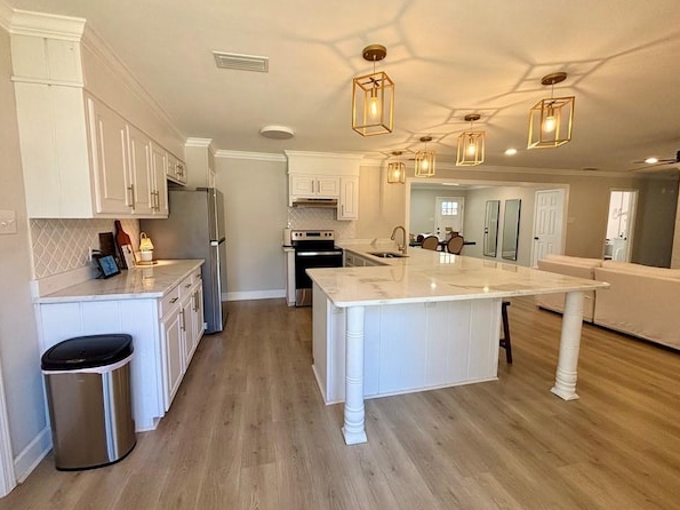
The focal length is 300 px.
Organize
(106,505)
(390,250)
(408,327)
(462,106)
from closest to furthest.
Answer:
(106,505)
(408,327)
(462,106)
(390,250)

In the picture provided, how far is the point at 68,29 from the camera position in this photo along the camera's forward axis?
1518mm

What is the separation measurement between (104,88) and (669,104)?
455cm

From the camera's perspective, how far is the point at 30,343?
1.60 m

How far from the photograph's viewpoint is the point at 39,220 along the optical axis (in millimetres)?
1663

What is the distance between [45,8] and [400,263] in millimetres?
2881

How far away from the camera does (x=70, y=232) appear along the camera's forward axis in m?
1.97

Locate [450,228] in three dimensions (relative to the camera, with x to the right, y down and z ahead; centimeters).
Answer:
(361, -89, 1000)

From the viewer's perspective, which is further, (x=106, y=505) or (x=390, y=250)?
(x=390, y=250)

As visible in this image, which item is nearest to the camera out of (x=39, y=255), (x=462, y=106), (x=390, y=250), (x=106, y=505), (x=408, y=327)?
(x=106, y=505)

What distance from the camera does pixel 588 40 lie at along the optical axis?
1.76 meters

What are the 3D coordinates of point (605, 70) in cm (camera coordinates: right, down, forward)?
(184, -129, 213)

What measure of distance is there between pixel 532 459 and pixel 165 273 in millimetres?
2745

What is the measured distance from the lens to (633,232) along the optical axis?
23.0 ft

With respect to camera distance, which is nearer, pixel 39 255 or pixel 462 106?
pixel 39 255

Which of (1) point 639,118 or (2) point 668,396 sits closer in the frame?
(2) point 668,396

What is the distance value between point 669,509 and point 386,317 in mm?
1575

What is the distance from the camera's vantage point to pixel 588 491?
154 centimetres

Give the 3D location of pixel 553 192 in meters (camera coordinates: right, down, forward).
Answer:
(4.75, -1.40, 6.85)

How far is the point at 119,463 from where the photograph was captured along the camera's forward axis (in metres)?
1.64

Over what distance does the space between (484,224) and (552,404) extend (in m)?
7.84

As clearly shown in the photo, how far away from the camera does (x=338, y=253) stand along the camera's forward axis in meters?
4.67

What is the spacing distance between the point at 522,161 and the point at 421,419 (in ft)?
17.1
